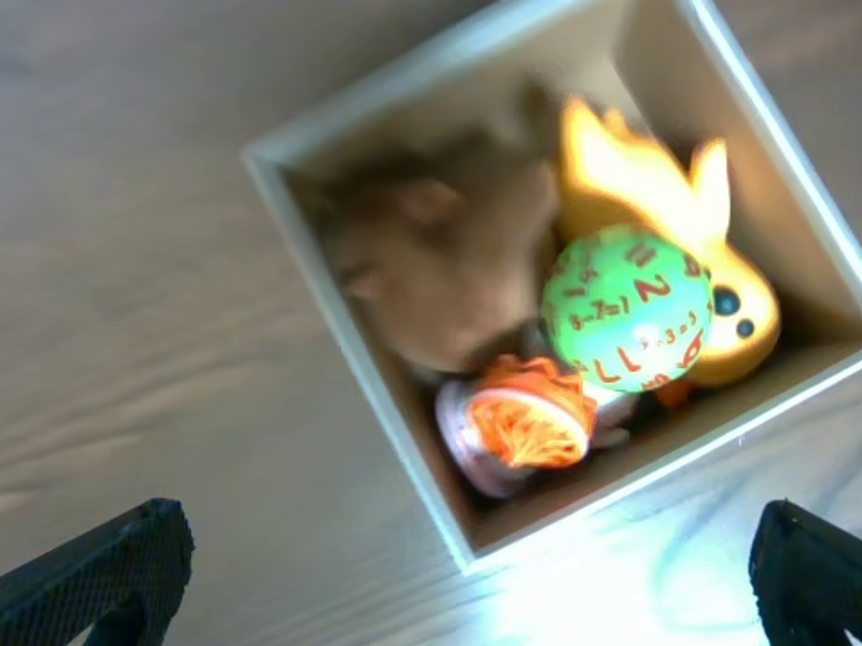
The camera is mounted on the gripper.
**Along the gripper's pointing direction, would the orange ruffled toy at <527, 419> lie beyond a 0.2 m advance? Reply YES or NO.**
NO.

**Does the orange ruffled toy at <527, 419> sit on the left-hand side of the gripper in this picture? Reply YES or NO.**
NO.

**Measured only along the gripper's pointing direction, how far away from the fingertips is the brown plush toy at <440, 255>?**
0.168 m.

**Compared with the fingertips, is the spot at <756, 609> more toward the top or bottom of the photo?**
Bottom.

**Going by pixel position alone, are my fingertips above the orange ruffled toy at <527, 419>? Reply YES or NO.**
NO.

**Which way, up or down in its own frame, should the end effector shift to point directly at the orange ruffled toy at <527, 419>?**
Down.

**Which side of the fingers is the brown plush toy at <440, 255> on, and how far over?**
Left 0.008 m.

